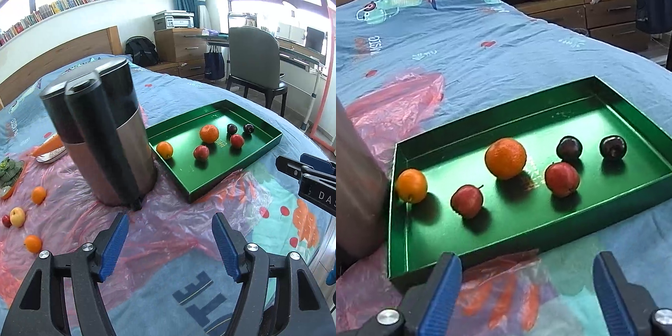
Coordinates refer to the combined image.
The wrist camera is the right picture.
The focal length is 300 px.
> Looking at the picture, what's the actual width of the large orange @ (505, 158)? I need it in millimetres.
44 mm
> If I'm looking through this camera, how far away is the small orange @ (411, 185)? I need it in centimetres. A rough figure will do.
32 cm
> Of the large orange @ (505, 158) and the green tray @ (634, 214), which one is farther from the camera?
The large orange
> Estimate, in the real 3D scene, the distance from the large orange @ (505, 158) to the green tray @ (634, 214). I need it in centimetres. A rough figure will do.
14 cm
